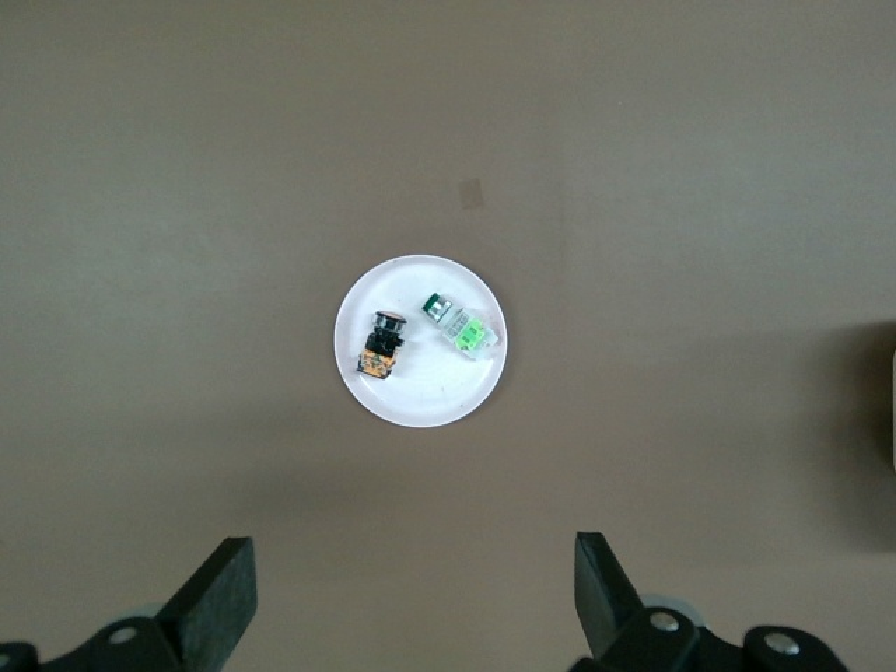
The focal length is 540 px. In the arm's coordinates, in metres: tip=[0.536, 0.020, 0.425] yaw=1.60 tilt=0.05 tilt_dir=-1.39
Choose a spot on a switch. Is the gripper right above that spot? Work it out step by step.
Switch: at (381, 347)
Spot straight below the gripper: (462, 361)
Offset right in the image ≈ -0.083 m
Offset up in the image ≈ 0.018 m
Image right, in the arm's axes = (cos(yaw), sin(yaw)) = (cos(1.60), sin(1.60)) = (-0.029, 1.000)
Image up, in the arm's axes = (-sin(yaw), cos(yaw)) = (-1.000, -0.029)
Move = offset right · image right + offset up · image up = -0.083 · (-0.029, 1.000) + 0.018 · (-1.000, -0.029) = (-0.016, -0.084) m
Target = tip + move = (0.536, 0.020) + (-0.016, -0.084) = (0.520, -0.064) m
Length of the move = √((-0.016)² + (-0.084)²) = 0.086 m
Lined up (within 0.02 m)? 0.086 ≥ 0.02, so no
